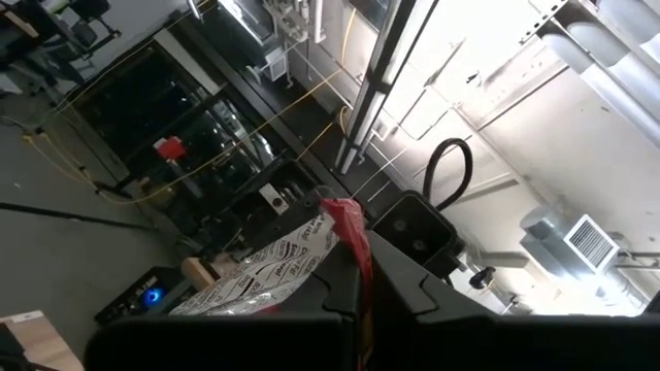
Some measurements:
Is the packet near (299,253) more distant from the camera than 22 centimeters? Nope.
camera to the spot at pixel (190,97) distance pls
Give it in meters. 4.659 meters.
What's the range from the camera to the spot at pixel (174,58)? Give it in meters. 4.713 meters.
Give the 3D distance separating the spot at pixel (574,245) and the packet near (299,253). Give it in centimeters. 283.7 centimeters.
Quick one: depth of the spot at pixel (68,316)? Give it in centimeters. 195.5 centimeters.
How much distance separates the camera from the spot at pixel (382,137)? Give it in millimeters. 4084 millimeters.
